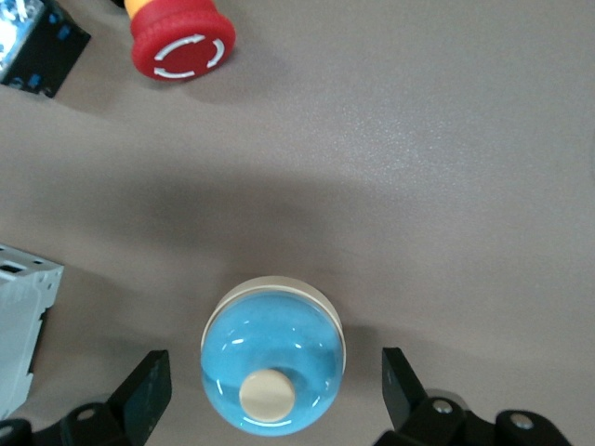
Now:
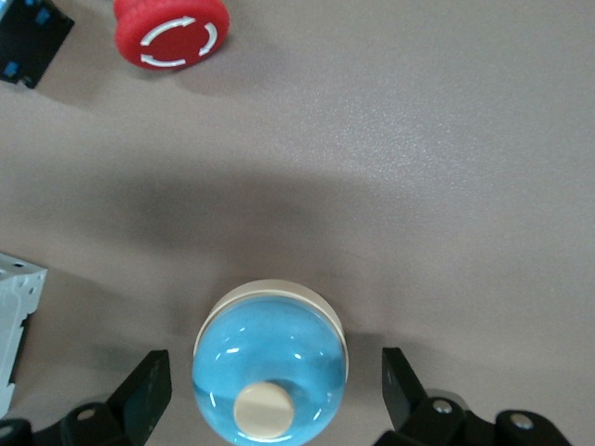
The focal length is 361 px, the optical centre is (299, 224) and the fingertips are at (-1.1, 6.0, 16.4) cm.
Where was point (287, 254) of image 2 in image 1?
[288, 252]
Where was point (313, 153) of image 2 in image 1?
[313, 158]
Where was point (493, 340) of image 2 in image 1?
[482, 333]
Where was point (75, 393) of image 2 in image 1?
[89, 383]
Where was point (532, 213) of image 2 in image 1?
[517, 214]
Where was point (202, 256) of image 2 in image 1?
[208, 254]
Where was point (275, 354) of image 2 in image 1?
[278, 344]
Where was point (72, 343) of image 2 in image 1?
[86, 335]
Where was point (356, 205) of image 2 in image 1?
[353, 207]
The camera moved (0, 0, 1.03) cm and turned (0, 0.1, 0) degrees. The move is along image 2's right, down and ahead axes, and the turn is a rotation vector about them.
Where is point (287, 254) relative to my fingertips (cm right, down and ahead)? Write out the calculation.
Match in image 1: (288, 252)
Lens distortion: small
With the camera's turn undone = (288, 252) rotated by (0, -0.1, 0) degrees = (287, 252)
Shift in y = 252 − 254 = -2 px, too small to triangulate
Depth by eye ≈ 15.1 cm
Right of the camera = (x − centre x) × depth ÷ focal length = (287 − 299) × 15.1 ÷ 361 = -0.5 cm
Down from the camera = (y − centre y) × depth ÷ focal length = (254 − 224) × 15.1 ÷ 361 = 1.3 cm
From the fingertips = (right, down, depth) − fingertips = (-0.5, 1.3, 15.1) − (-1.1, 6.0, 16.4) = (0.6, -4.7, -1.3) cm
Would closing now pinch that exact spot? no
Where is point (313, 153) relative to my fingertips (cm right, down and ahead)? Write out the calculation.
Match in image 1: (313, 158)
Lens distortion: small
With the camera's turn undone = (313, 158) rotated by (0, -0.1, 0) degrees = (312, 158)
Shift in y = 158 − 153 = 5 px, too small to triangulate
Depth by eye ≈ 14.5 cm
Right of the camera = (x − centre x) × depth ÷ focal length = (313 − 299) × 14.5 ÷ 361 = 0.6 cm
Down from the camera = (y − centre y) × depth ÷ focal length = (153 − 224) × 14.5 ÷ 361 = -2.9 cm
From the fingertips = (right, down, depth) − fingertips = (0.6, -2.9, 14.5) − (-1.1, 6.0, 16.4) = (1.7, -8.9, -1.9) cm
Would closing now pinch that exact spot? no
